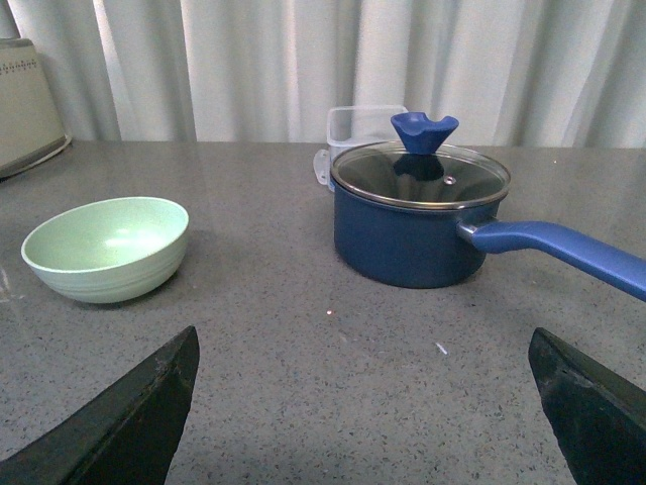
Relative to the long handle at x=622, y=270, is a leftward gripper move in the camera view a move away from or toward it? Away from
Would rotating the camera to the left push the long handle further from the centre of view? Yes
